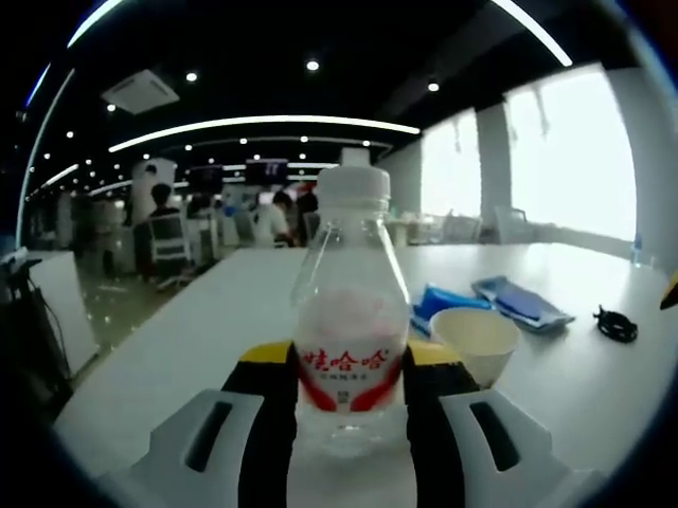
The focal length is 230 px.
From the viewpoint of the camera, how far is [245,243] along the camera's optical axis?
213.3 centimetres

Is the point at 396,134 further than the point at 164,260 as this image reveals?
Yes

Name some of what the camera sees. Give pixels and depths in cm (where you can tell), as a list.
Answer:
- white worktop [180, 340]: 21.3 cm
- water bottle [350, 318]

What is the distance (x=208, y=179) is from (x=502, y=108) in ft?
13.794

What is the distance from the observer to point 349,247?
90mm

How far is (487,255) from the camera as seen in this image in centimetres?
80.5

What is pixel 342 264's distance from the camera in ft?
0.292

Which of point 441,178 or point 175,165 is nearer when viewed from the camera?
point 441,178

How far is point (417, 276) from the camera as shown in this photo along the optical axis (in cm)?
53.7

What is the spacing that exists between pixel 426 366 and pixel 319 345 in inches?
1.71

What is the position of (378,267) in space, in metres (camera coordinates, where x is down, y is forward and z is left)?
(0.008, 0.091, -0.012)

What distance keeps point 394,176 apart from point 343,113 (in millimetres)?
2322

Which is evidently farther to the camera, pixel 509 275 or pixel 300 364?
pixel 509 275

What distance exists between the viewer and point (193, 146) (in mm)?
4030

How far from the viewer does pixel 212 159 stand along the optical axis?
16.111 ft

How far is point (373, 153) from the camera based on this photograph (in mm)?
6088

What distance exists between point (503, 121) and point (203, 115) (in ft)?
15.993

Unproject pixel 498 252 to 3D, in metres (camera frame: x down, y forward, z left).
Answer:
(0.022, 0.888, -0.703)
